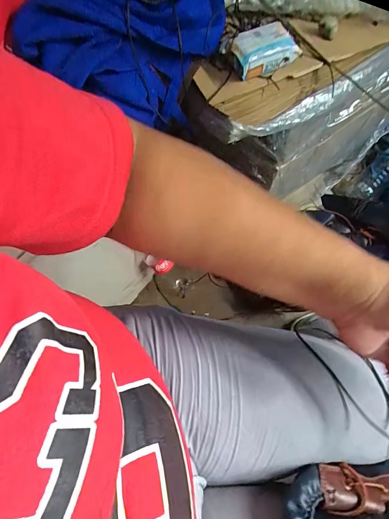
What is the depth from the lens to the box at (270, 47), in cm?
41.5
